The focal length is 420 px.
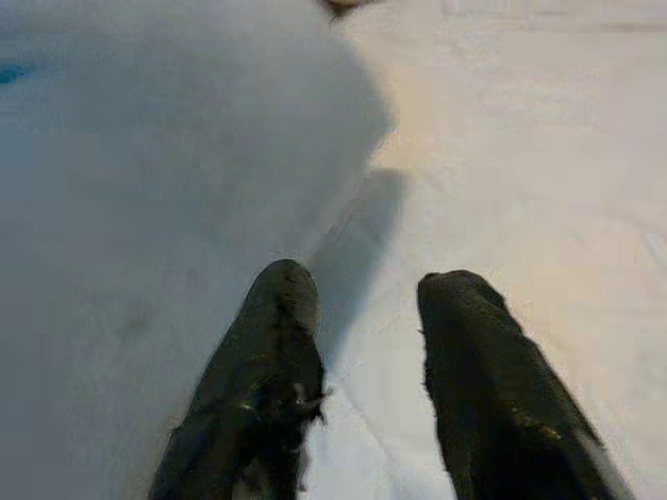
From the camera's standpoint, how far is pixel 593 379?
0.773 ft

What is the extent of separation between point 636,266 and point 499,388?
0.279m

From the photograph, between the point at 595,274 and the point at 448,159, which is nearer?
the point at 595,274

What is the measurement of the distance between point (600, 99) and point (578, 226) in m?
0.193

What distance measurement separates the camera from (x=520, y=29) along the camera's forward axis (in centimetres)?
61.8

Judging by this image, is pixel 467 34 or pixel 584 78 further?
pixel 467 34

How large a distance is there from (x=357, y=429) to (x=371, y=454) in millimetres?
17

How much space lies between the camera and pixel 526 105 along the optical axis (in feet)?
1.518

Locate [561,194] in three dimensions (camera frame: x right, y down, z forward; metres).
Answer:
(0.186, -0.042, 0.347)

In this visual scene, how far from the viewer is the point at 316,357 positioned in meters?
0.070

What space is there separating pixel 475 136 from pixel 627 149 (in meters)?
0.138

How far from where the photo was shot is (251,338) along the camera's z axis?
2.75 inches

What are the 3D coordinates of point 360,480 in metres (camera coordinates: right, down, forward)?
(0.014, 0.135, 0.241)

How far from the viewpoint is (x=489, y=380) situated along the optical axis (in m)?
0.063

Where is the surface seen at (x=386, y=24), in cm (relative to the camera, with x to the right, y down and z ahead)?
(10.4, -44.8, 85.7)

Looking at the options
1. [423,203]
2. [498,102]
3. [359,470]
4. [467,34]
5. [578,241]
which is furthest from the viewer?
[467,34]

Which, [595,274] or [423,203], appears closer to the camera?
[595,274]

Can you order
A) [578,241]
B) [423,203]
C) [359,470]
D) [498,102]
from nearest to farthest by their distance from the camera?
[359,470]
[578,241]
[423,203]
[498,102]

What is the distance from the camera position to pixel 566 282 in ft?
0.936

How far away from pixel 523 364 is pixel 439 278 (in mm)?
30

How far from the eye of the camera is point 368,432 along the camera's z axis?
255 millimetres

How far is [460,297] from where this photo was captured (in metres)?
0.080

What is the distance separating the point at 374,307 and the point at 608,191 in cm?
20.7
